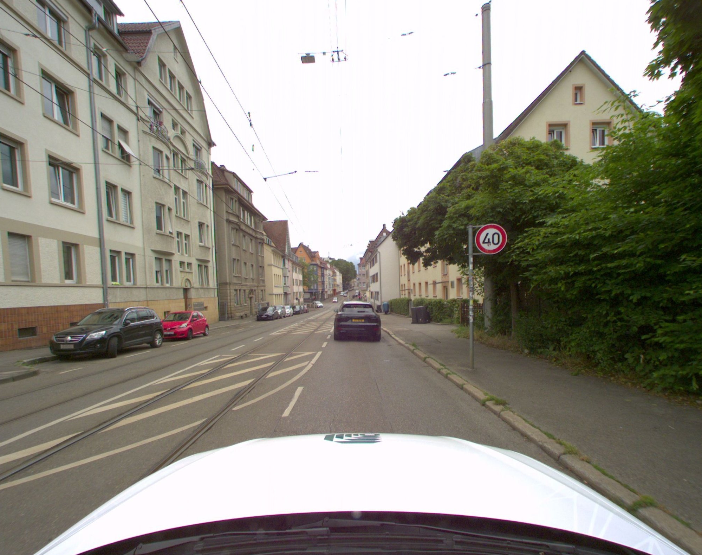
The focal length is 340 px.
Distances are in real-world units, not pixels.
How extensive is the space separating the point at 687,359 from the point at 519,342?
4409 millimetres

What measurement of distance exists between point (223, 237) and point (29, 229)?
22032 millimetres

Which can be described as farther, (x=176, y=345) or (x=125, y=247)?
(x=125, y=247)

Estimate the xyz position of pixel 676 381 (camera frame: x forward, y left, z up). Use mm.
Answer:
(4480, -4322, -1367)

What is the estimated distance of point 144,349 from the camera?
505 inches

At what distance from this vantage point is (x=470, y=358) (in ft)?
27.0

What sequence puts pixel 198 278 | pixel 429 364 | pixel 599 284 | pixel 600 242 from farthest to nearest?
1. pixel 198 278
2. pixel 429 364
3. pixel 600 242
4. pixel 599 284

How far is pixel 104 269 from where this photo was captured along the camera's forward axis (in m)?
16.3

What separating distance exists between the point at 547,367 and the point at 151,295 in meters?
20.6

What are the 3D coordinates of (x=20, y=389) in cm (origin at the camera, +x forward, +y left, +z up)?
(673, 676, -228)

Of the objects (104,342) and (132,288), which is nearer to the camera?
(104,342)

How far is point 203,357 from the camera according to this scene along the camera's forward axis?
33.0ft

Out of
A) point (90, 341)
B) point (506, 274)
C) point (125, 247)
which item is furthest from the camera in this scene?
point (125, 247)

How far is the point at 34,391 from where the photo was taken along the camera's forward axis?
6637 mm

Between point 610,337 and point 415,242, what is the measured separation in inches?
262

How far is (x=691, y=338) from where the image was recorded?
4.18 m

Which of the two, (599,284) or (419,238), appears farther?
(419,238)

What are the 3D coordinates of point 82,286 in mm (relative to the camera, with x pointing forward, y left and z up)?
(14891, 11835, -440)

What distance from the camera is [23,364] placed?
9119 millimetres

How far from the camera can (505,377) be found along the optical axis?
618 centimetres

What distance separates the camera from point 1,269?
11.4m

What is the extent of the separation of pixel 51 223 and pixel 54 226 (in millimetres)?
167

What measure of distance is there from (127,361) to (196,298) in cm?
1667
